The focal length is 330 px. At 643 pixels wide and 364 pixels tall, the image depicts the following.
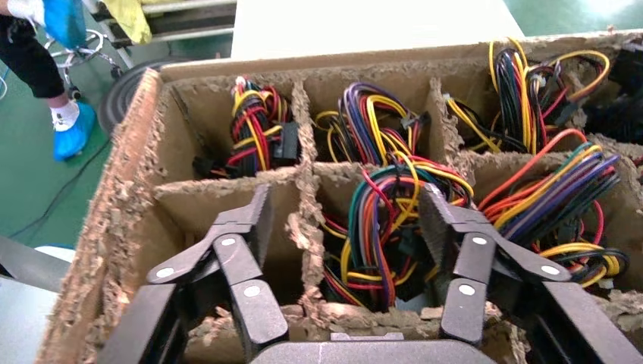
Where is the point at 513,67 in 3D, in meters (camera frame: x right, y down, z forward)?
(0.111, -0.069, 0.191)

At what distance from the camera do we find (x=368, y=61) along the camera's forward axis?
22.5cm

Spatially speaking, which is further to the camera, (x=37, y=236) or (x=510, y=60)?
(x=37, y=236)

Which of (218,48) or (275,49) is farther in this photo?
(218,48)

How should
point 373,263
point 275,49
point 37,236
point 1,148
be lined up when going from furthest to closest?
1. point 1,148
2. point 37,236
3. point 275,49
4. point 373,263

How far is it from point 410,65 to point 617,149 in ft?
0.426

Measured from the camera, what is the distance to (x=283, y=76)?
0.750 feet

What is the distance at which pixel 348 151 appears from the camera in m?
0.217

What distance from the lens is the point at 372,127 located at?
202 millimetres

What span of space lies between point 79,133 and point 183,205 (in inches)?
62.02

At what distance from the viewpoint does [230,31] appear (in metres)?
1.217

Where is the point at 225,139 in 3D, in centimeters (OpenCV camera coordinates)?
(-8.0, -3.8, 27.0)

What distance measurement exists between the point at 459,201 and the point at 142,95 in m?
0.201

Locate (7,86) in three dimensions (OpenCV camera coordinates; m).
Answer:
(-1.613, -0.509, 1.676)

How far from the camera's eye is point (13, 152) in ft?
4.772

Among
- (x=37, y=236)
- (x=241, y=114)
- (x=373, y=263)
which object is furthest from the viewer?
(x=37, y=236)

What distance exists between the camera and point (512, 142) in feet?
0.635

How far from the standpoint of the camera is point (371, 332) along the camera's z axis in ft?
0.492

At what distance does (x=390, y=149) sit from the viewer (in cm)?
20.9

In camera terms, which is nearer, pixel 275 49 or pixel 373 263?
pixel 373 263

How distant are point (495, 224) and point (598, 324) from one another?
10.2 cm

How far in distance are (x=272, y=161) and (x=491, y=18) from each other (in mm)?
612

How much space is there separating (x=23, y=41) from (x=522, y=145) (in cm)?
155.2
